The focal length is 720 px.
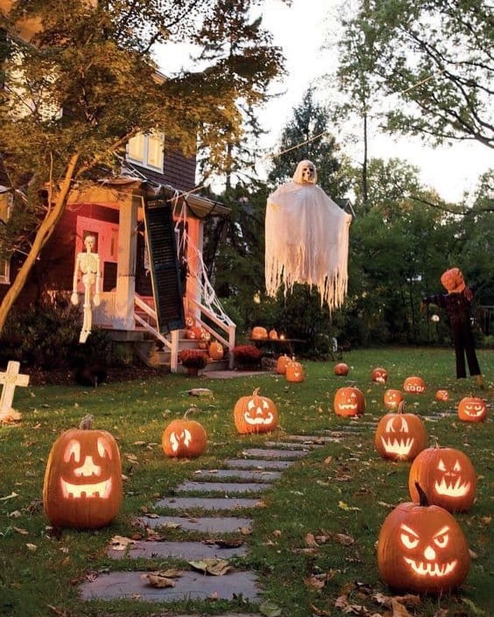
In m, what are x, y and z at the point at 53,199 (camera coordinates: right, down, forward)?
(-2.88, -1.62, 10.74)

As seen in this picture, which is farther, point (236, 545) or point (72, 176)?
point (72, 176)

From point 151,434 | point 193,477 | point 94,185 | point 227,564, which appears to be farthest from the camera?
point 94,185

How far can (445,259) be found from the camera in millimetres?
33406

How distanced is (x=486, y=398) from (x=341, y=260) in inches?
169

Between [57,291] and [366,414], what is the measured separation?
288 inches

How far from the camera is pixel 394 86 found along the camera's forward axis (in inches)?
674

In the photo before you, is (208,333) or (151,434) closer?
(151,434)

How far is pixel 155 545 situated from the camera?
3.84 metres

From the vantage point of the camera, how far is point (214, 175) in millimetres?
14531

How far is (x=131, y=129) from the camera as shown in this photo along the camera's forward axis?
31.9 ft

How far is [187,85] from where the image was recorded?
381 inches

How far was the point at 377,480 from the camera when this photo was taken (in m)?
5.48

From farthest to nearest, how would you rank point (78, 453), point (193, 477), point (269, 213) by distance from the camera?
point (269, 213) > point (193, 477) > point (78, 453)

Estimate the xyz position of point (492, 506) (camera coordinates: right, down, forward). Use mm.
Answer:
(1652, 1336, 4859)

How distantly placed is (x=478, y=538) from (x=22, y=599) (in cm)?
253

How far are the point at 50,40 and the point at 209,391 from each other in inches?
218

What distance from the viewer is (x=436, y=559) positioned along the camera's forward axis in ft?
10.8

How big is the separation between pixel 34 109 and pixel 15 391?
409cm

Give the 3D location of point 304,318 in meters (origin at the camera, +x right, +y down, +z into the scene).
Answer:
(1.67, 0.29, 21.02)

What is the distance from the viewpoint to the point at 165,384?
1247 cm

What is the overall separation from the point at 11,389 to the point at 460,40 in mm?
13980

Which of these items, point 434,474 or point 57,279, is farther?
point 57,279
